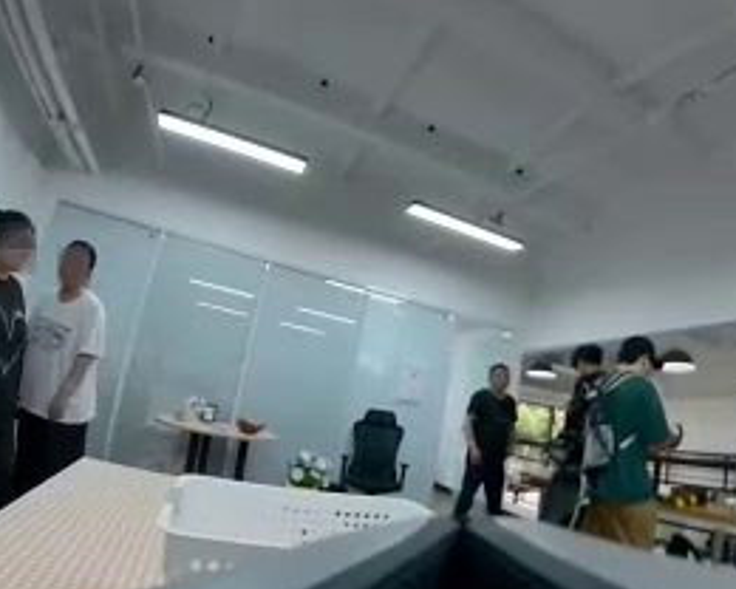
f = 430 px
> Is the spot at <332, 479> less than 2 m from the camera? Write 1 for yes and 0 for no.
0
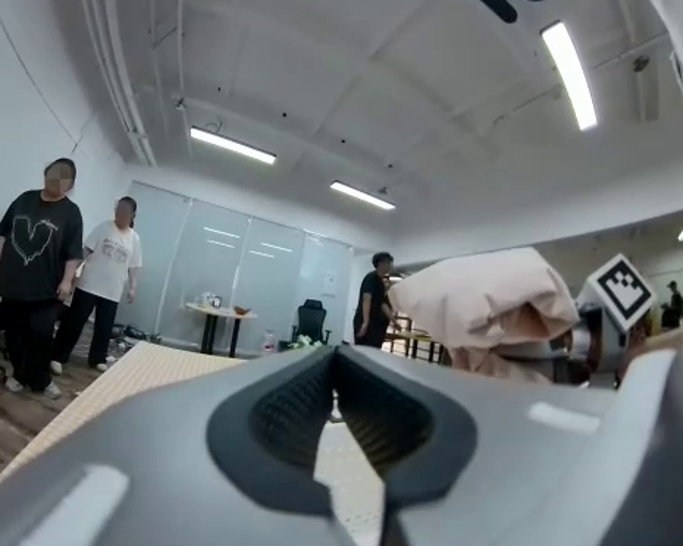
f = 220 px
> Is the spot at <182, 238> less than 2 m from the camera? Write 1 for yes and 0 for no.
0
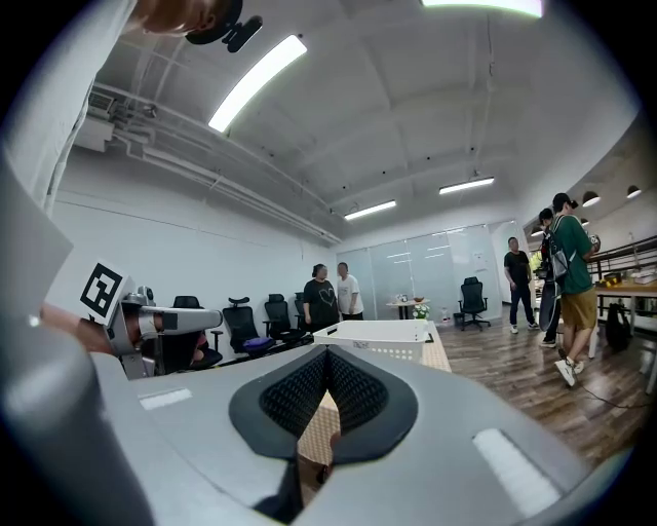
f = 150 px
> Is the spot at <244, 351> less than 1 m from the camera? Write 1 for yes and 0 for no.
0
